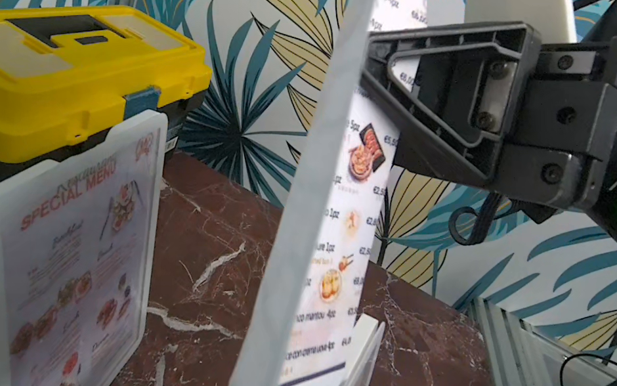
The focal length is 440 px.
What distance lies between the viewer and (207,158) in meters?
0.797

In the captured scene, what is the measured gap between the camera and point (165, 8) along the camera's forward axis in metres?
0.701

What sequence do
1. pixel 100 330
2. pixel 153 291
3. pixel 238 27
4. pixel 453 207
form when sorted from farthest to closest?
pixel 453 207
pixel 238 27
pixel 153 291
pixel 100 330

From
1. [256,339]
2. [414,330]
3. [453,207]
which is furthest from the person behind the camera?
[453,207]

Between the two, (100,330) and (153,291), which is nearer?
(100,330)

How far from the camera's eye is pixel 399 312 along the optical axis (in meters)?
0.655

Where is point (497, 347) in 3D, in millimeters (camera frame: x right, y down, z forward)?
(263, 206, 701)

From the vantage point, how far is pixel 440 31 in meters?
0.184

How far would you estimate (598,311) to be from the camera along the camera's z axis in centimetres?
76.5

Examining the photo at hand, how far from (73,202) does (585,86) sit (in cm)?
25.0

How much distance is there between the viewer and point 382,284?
2.266 ft

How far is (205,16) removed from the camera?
2.278 ft

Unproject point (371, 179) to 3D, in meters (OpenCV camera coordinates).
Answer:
(0.024, -0.006, 0.189)

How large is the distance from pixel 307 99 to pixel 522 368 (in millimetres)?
473

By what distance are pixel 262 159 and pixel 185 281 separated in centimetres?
31.5

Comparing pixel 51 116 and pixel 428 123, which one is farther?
pixel 51 116

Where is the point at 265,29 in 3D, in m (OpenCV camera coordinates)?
(-0.071, -0.242, 0.684)

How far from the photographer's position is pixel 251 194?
71.7 cm

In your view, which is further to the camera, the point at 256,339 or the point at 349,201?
the point at 349,201

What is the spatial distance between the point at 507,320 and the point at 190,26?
26.71 inches

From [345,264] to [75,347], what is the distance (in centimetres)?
22.2

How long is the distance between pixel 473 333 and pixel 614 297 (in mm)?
222

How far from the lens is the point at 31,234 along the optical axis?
0.206 meters
